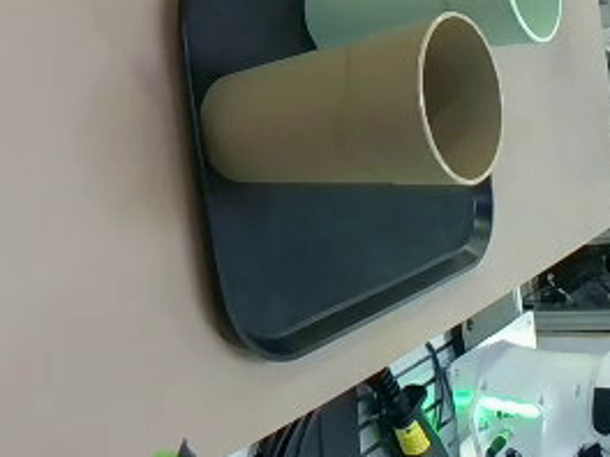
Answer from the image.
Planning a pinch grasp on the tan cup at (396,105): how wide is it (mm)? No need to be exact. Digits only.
69
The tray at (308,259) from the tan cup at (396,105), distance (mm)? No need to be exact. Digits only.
198
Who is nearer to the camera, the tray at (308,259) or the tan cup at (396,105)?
tan cup
